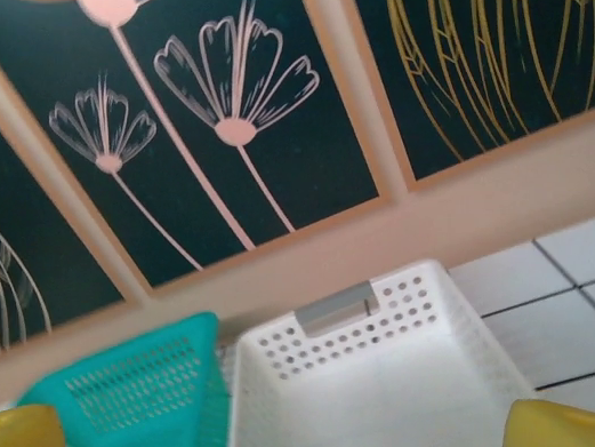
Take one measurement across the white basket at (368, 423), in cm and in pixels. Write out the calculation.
Physical size ≈ 22.6 cm
Edge pixels: (233, 395), (532, 395)
Size in the image = 532 − 233 = 299 px
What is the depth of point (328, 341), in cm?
45.3
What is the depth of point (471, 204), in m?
0.51
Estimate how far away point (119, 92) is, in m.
0.47
